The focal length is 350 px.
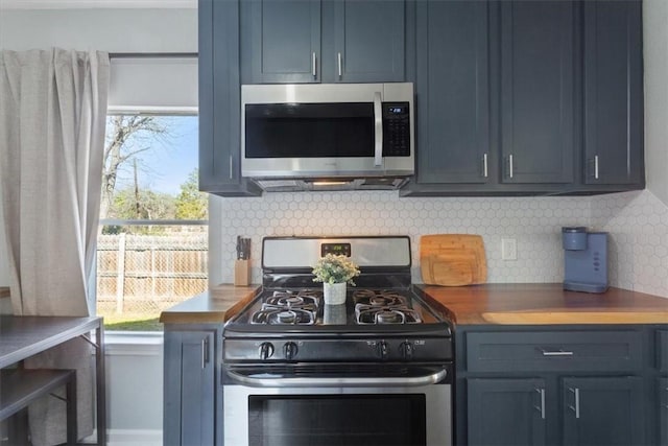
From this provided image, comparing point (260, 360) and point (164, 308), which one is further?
point (164, 308)

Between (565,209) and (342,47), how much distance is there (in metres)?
1.53

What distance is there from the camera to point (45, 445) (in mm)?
2014

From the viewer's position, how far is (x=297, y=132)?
63.8 inches

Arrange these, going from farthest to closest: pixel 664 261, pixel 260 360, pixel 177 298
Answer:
pixel 177 298 → pixel 664 261 → pixel 260 360

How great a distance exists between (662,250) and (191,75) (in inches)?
104

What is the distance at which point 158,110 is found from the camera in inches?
86.0

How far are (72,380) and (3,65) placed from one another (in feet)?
6.06

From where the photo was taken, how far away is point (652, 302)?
1.48 m

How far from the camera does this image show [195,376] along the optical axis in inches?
52.6

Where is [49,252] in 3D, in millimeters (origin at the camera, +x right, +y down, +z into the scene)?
(-1604, 165, 1980)

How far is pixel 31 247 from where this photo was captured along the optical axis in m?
1.99

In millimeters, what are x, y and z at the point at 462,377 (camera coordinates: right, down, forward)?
(485, 581, 1320)

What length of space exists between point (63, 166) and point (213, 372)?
5.10ft

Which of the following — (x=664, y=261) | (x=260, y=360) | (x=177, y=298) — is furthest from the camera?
(x=177, y=298)

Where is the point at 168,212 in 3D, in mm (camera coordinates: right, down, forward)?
(-1054, -67, 2238)

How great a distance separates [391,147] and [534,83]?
78cm

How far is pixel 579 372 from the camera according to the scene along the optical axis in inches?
52.0

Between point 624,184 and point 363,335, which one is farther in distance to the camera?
point 624,184

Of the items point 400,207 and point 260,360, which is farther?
point 400,207

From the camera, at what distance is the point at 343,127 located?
162 cm

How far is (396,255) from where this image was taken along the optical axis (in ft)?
6.45

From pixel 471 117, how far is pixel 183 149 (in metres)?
1.71
